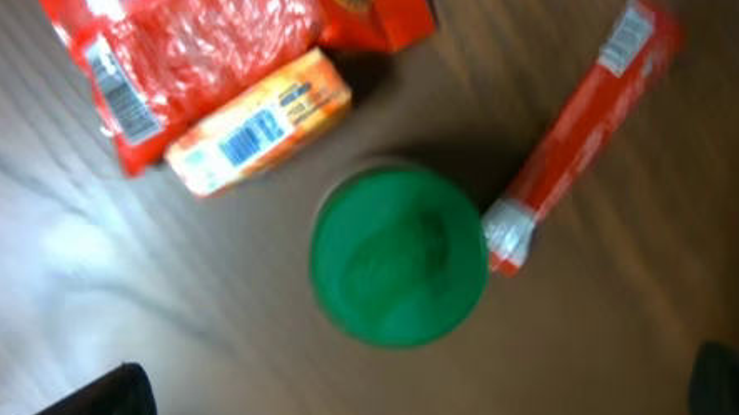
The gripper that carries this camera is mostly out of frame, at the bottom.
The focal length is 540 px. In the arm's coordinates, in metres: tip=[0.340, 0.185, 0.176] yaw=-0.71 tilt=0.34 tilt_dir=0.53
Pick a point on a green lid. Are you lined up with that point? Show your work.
Green lid: at (399, 244)
Spot straight below the gripper: (378, 276)
Error right in the image ≈ 0.007 m
Error up in the image ≈ 0.012 m
Image right, in the arm's axes = (cos(yaw), sin(yaw)) = (cos(-0.71), sin(-0.71)) = (0.758, -0.652)
Image up, in the arm's axes = (-sin(yaw), cos(yaw)) = (0.652, 0.758)
Move = error right × image right + error up × image up = 0.007 × (0.758, -0.652) + 0.012 × (0.652, 0.758) = (0.013, 0.005) m
New position = tip + move = (0.340, 0.185) + (0.013, 0.005) = (0.353, 0.190) m
Length of the move = √(0.013² + 0.005²) = 0.014 m
Lined up (within 0.02 m)? 0.014 < 0.02, so yes
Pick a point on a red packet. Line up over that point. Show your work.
Red packet: at (639, 49)
Spot straight below the gripper: (378, 276)
Error right in the image ≈ 0.136 m
Error up in the image ≈ 0.093 m
Image right, in the arm's axes = (cos(yaw), sin(yaw)) = (cos(-0.71), sin(-0.71)) = (0.758, -0.652)
Image up, in the arm's axes = (-sin(yaw), cos(yaw)) = (0.652, 0.758)
Move = error right × image right + error up × image up = 0.136 × (0.758, -0.652) + 0.093 × (0.652, 0.758) = (0.164, -0.018) m
New position = tip + move = (0.340, 0.185) + (0.164, -0.018) = (0.504, 0.167) m
Length of the move = √(0.164² + (-0.018)²) = 0.165 m
Lined up already (within 0.02 m)? 0.165 ≥ 0.02, so no
